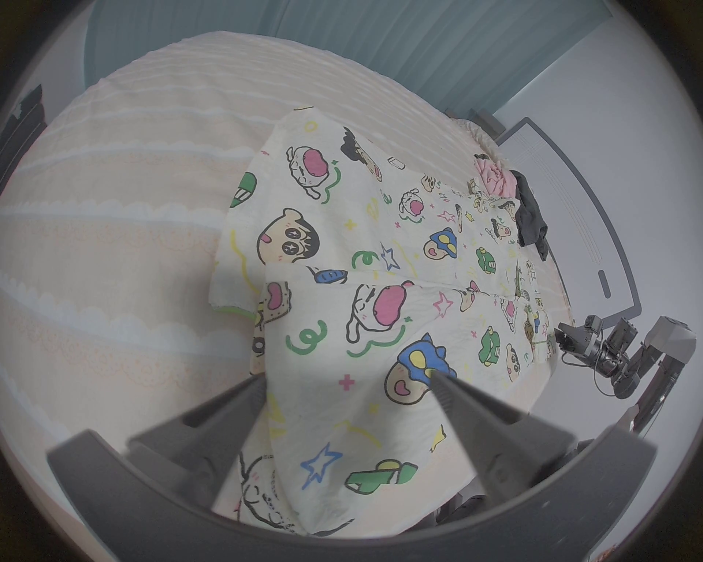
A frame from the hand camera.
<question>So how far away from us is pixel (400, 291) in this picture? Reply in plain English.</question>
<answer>Looking through the camera, pixel (400, 291) is about 0.126 metres away.</answer>
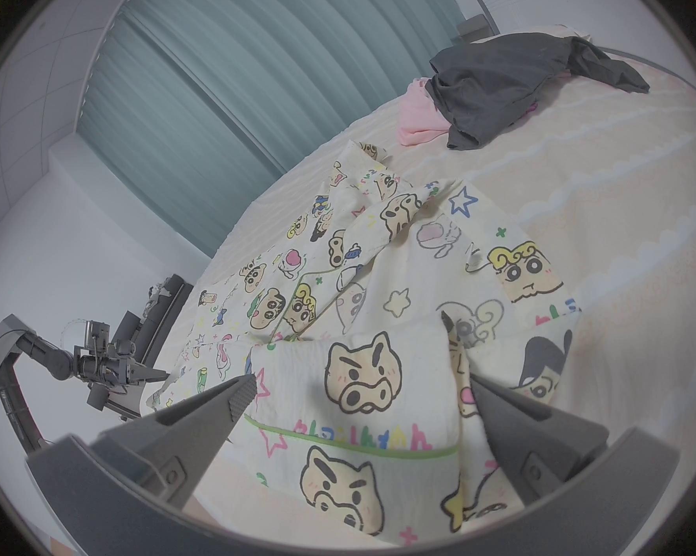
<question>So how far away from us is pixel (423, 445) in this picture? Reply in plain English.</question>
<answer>Looking through the camera, pixel (423, 445) is about 0.064 metres away.</answer>
